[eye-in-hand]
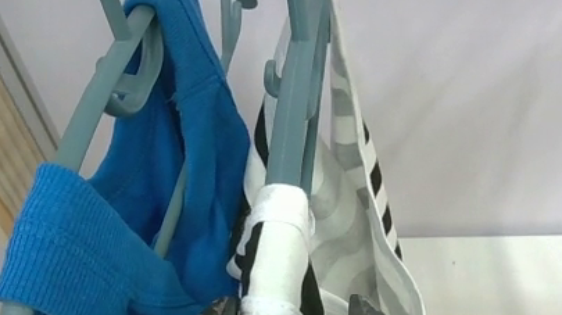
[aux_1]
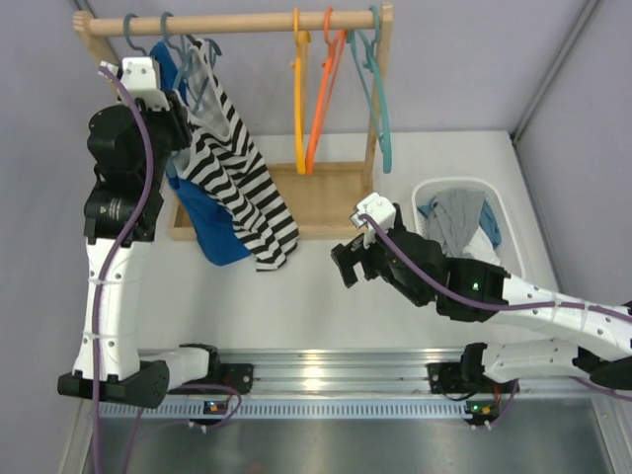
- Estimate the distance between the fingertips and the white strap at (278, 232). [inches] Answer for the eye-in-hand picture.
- 0.8 inches
